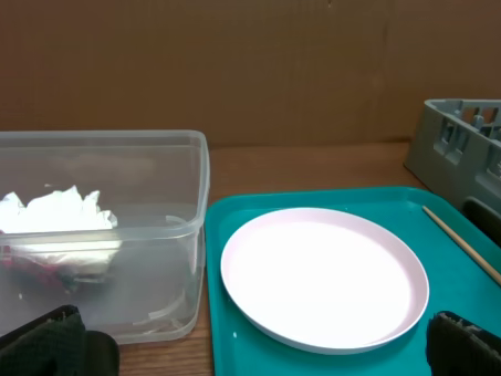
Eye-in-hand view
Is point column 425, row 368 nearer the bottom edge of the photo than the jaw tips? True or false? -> True
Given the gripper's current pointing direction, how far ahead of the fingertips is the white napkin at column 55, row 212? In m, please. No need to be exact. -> 0.22 metres
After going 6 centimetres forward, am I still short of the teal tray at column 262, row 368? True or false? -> True
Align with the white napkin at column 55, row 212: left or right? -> Left
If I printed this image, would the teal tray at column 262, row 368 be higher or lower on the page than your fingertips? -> Lower
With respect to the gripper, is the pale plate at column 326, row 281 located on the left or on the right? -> Right
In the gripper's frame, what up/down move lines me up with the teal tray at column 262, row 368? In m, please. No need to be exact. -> Down 0.16 metres
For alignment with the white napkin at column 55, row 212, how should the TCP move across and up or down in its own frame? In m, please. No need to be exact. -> Left 0.18 metres and down 0.08 metres
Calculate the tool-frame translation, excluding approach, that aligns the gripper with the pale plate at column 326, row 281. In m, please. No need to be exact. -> Right 0.06 metres and down 0.15 metres
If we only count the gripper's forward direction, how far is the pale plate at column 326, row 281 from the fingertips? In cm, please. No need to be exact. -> 20 centimetres
